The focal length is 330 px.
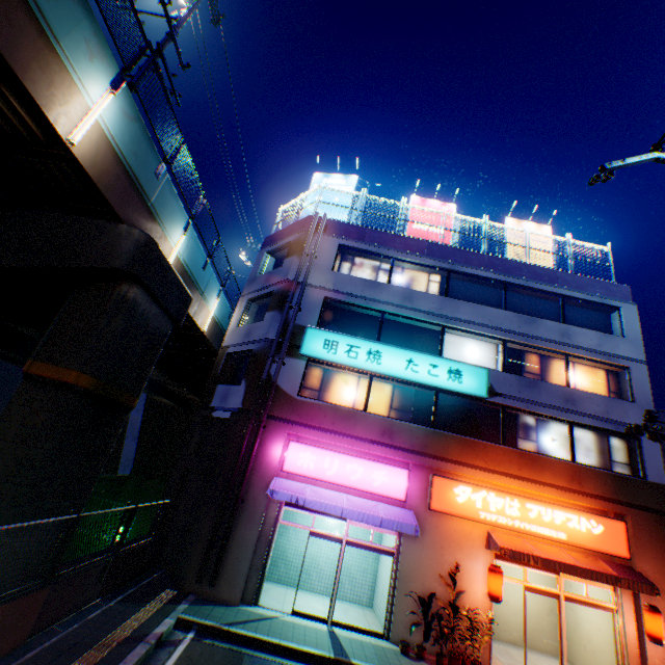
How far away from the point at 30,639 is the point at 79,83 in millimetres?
11361

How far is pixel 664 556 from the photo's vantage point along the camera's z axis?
11586mm

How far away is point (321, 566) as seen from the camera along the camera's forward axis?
13633mm

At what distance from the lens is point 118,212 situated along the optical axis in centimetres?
925

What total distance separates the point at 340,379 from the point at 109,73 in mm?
11636

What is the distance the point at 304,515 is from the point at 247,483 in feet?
13.6

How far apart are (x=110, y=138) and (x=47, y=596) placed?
10263 mm

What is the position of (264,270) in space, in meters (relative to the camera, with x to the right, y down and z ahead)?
(-3.67, -3.33, 17.91)

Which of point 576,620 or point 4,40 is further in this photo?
point 576,620

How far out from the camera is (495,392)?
13578 millimetres

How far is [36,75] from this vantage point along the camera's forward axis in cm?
637

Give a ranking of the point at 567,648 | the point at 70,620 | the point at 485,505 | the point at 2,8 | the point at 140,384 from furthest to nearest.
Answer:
the point at 567,648, the point at 485,505, the point at 140,384, the point at 70,620, the point at 2,8

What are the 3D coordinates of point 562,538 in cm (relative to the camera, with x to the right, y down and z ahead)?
(810, 725, 1170)

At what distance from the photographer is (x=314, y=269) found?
50.5 feet

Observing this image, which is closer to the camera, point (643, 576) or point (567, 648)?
point (643, 576)

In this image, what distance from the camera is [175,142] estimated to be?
10.7 metres

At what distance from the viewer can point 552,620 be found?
1341 centimetres

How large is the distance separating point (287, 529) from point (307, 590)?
7.52ft

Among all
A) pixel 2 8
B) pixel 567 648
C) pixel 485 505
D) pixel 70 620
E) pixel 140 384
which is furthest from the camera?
pixel 567 648

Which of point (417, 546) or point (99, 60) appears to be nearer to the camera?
point (99, 60)

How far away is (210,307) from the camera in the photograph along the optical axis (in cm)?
1680

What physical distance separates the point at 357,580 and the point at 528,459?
8326mm

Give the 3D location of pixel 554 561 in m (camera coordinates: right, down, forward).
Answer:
(7.21, 7.45, 10.80)
